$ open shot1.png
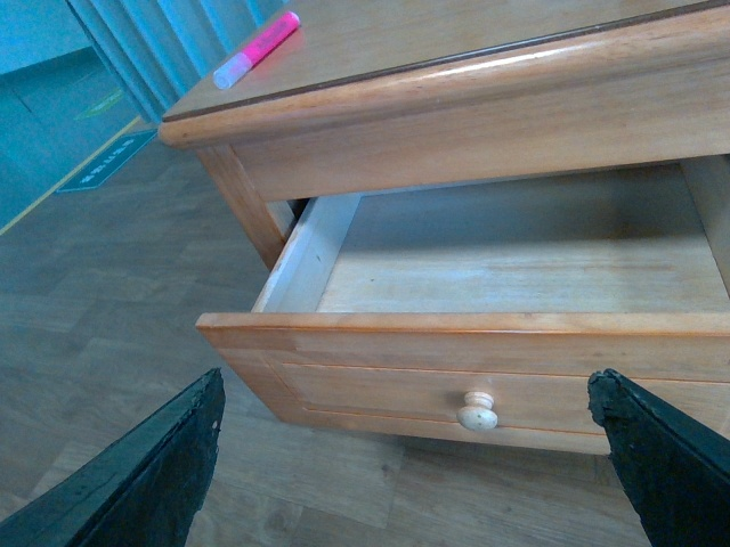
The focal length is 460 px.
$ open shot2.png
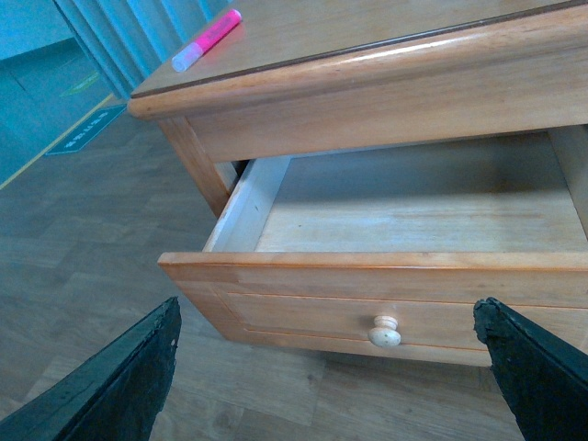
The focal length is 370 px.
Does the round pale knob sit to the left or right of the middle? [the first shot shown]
Right

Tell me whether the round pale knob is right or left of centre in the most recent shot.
Right

